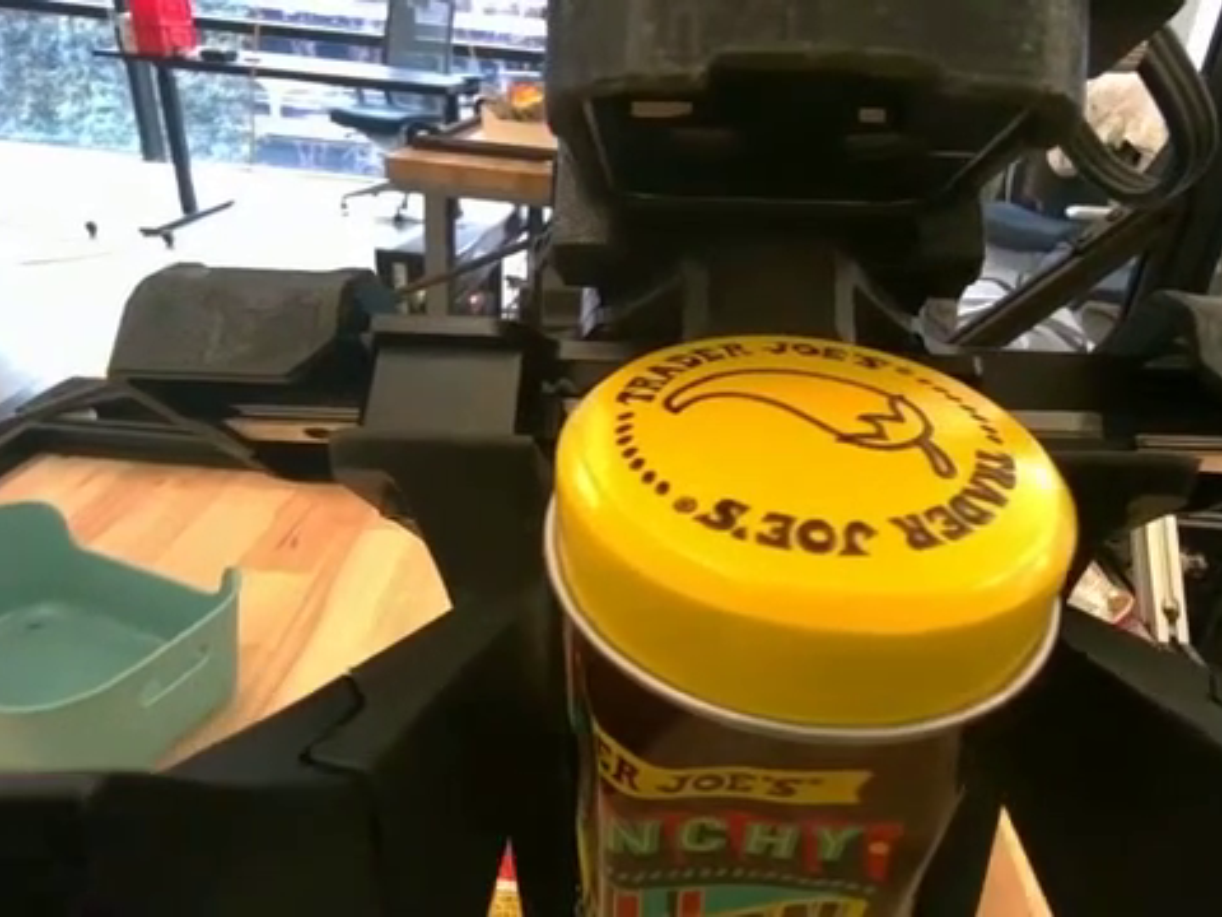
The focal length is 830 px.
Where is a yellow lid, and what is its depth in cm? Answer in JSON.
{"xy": [818, 513], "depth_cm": 6.9}
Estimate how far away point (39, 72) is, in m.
4.06
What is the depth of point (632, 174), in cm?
10.4
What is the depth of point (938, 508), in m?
0.07
